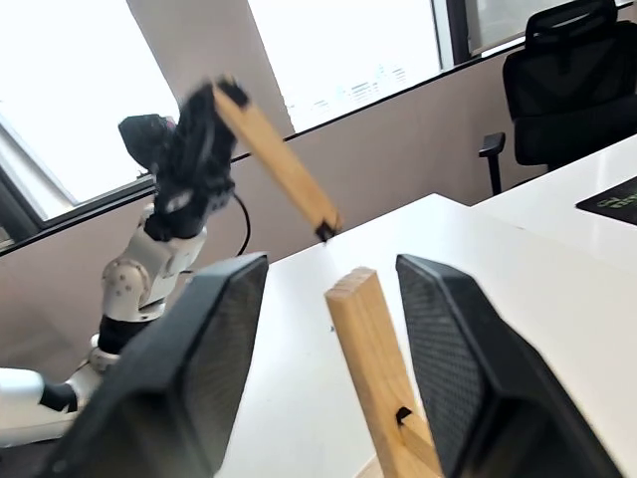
[INFO] deeper of point column 610, row 458 and point column 207, row 306: point column 207, row 306
[INFO] camera-nearest of point column 355, row 366 and point column 568, row 237: point column 355, row 366
[INFO] depth to point column 426, row 372 (m): 0.083
[INFO] point column 34, row 423 z distance from camera (m): 0.274
